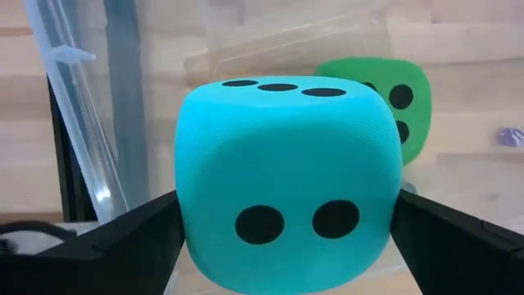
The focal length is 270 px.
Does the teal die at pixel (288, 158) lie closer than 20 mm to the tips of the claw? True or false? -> false
